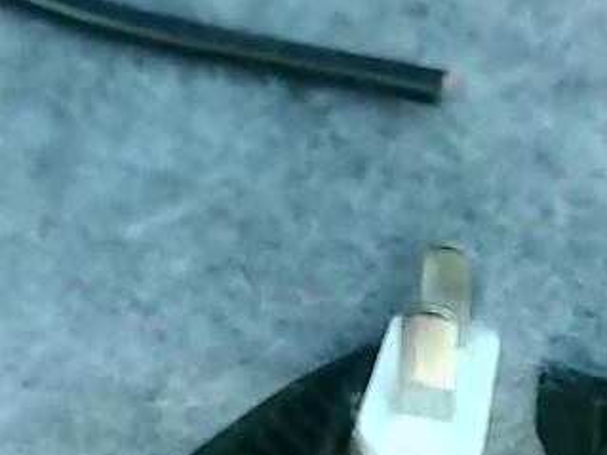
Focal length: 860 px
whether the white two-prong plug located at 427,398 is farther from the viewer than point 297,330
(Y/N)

N

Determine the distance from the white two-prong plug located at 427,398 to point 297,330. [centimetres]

3.4 cm

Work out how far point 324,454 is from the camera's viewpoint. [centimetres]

10.6 cm

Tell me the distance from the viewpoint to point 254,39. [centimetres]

12.5 cm

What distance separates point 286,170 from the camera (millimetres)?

133 mm

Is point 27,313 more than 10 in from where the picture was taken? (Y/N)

N

